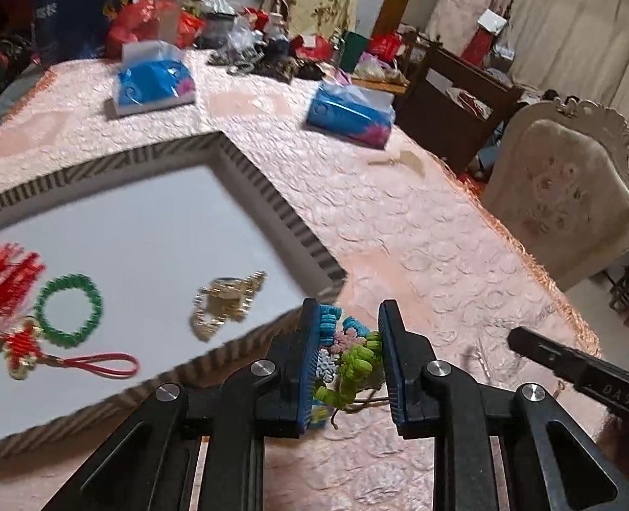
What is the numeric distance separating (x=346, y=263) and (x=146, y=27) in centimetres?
67.6

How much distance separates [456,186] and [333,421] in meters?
0.399

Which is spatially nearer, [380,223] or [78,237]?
[78,237]

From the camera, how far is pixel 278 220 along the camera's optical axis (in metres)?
0.278

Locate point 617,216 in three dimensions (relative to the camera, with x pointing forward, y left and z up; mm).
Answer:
(483, -716, 79)

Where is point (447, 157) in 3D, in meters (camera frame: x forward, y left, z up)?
(0.875, -0.408, 0.303)

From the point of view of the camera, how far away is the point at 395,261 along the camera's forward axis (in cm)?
30.7

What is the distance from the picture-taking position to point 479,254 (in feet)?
1.149

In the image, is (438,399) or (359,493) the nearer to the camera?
(438,399)

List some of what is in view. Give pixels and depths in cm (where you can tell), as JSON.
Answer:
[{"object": "zigzag-edged tray", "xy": [301, 228], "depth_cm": 25.8}, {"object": "upholstered chair", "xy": [567, 192], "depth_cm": 59.8}, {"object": "green bead bracelet", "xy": [69, 310]}, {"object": "red tassel knot", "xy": [5, 300]}]

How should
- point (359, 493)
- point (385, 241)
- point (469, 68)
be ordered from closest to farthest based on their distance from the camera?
point (359, 493) → point (385, 241) → point (469, 68)

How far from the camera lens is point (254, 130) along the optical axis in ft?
1.366

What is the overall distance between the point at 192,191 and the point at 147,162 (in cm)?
6.3

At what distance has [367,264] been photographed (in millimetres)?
295

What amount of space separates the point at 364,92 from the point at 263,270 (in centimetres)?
33.6

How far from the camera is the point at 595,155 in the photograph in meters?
0.515

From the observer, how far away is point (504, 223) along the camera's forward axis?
0.777 m

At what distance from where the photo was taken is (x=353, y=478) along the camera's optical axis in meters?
0.165
